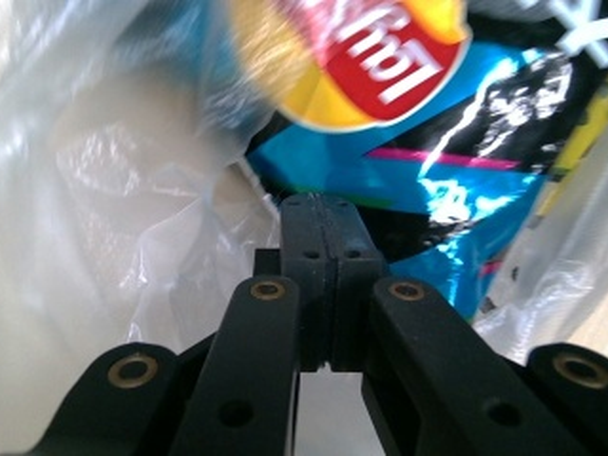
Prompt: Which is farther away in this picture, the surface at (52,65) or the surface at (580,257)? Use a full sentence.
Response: Between the surface at (52,65) and the surface at (580,257), the more distant from the lens is the surface at (580,257).

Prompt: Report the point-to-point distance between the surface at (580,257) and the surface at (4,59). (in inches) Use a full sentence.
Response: Taking depth into account, the surface at (580,257) and the surface at (4,59) are 9.4 in apart.

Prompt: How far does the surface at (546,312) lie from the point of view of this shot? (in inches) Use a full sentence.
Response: Relative to the camera, the surface at (546,312) sits at a depth of 6.8 in.

